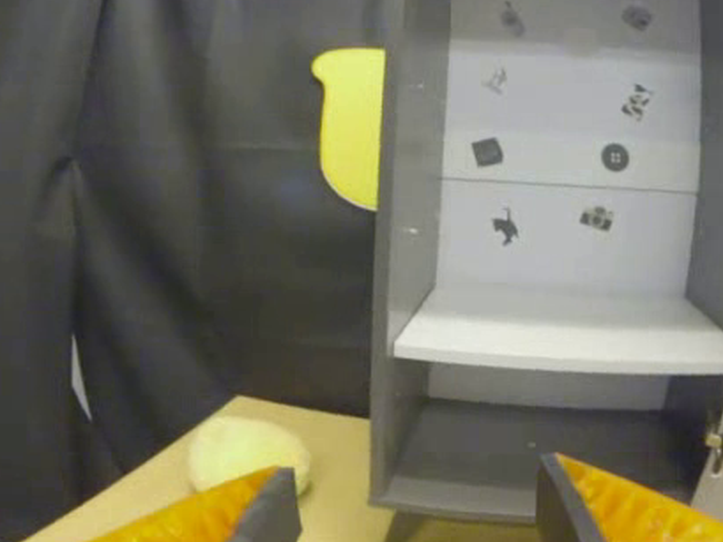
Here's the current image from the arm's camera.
depth from camera for the surface at (110, 352)
Reply in plain English.
Answer:
That's 1.126 metres.
Work out how far the surface at (172, 436) is from the shelf at (566, 331). Reply in plain English.
Answer:
Just about 0.919 metres.
Which one is closer up, the surface at (15, 311) or the shelf at (566, 331)? Reply in plain English.
Answer:
Looks like the shelf at (566, 331).
